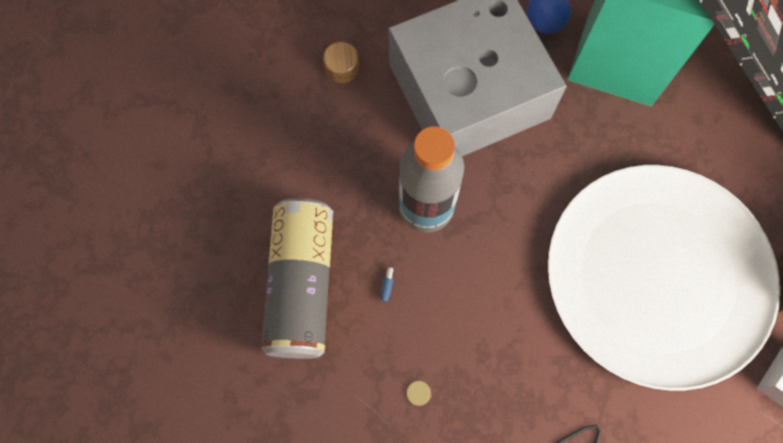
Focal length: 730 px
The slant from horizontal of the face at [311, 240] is 28°.
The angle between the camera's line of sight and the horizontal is 73°.
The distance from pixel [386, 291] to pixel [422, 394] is 9.6 centimetres.
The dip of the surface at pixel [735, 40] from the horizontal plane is 89°.
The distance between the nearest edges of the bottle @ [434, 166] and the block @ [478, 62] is 1.7 centimetres.
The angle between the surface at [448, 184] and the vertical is 24°.
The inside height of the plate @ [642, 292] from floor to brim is 1.3 centimetres.
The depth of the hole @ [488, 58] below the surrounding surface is 1.3 centimetres.
